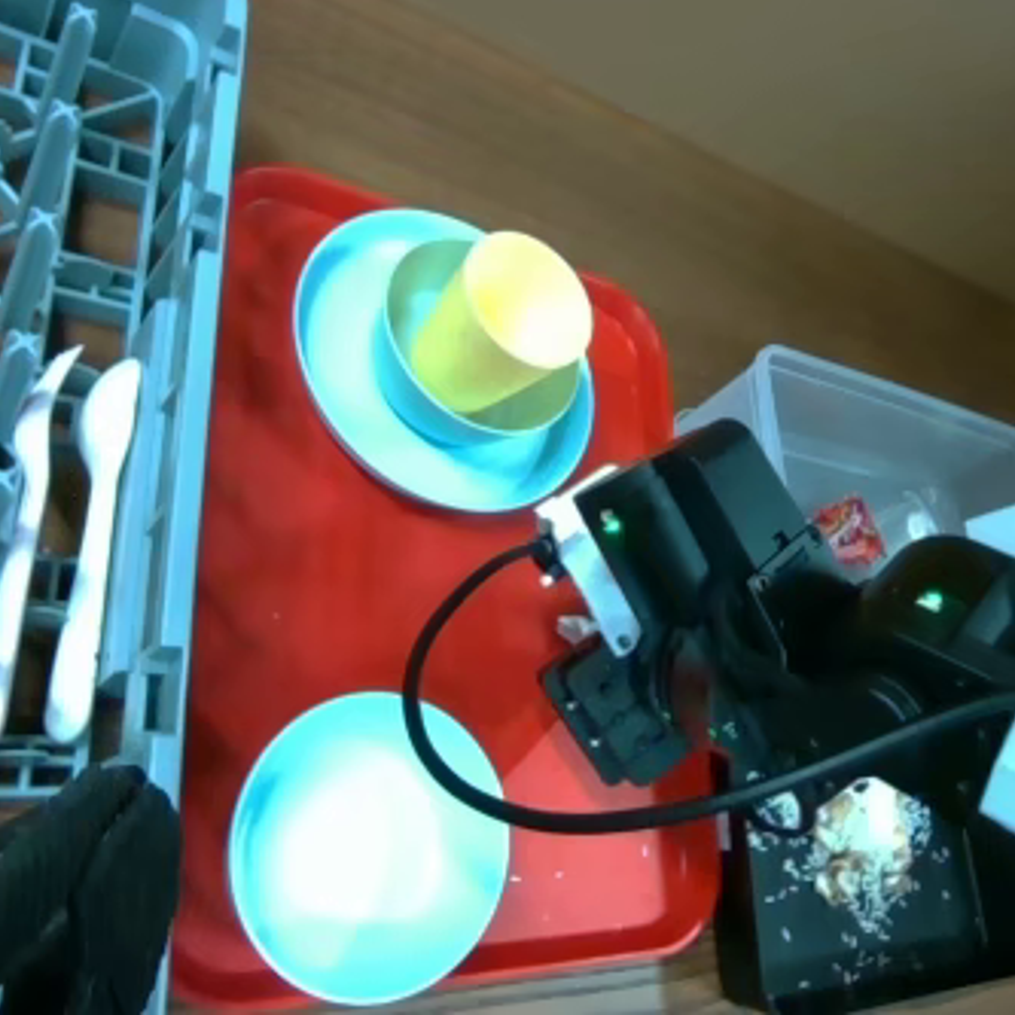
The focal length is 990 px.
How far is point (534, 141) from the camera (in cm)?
68.2
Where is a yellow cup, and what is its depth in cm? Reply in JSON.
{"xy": [510, 324], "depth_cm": 48.0}
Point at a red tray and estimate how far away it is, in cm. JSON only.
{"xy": [333, 559], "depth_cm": 47.7}
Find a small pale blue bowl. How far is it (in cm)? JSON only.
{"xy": [367, 861], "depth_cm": 42.2}
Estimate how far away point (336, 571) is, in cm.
47.6
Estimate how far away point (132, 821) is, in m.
0.09
